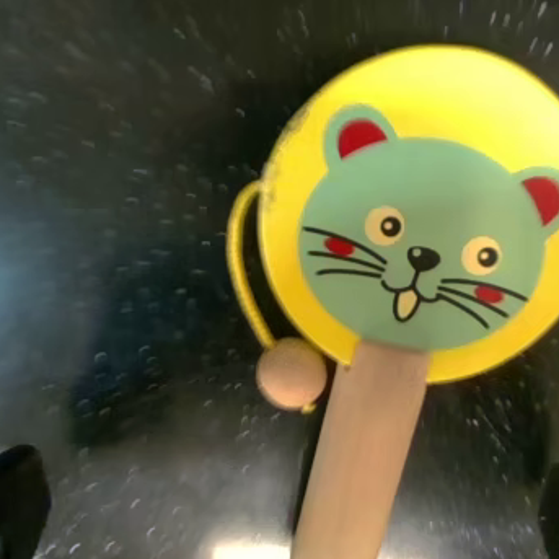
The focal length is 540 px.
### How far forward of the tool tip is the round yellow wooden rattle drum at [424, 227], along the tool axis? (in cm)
0.5

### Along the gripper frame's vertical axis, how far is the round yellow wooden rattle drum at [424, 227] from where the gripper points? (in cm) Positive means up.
4.5

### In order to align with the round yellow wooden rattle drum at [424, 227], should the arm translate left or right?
right

